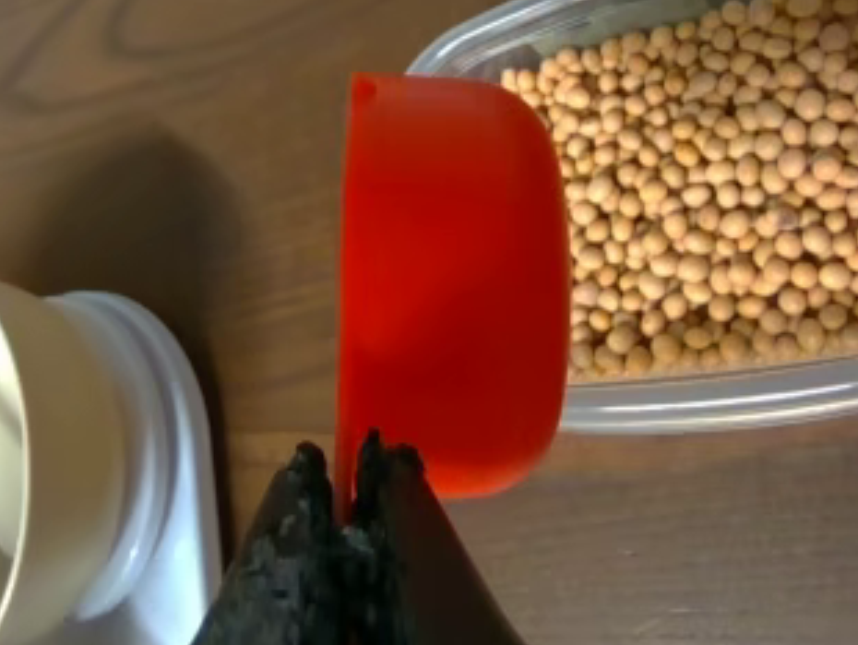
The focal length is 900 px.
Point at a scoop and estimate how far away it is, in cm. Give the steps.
Position in the image: (455, 239)
Opposite edges: (340, 287), (567, 293)
Apparent span = sqrt((567 - 340)^2 + (293 - 287)^2) = 227 px
True span ≈ 2.9 cm
Distance = focal length * true span / apparent span = 900 * 2.9 / 227 = 11.5 cm
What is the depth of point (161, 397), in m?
0.38
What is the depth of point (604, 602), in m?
0.28
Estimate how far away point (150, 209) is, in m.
0.43
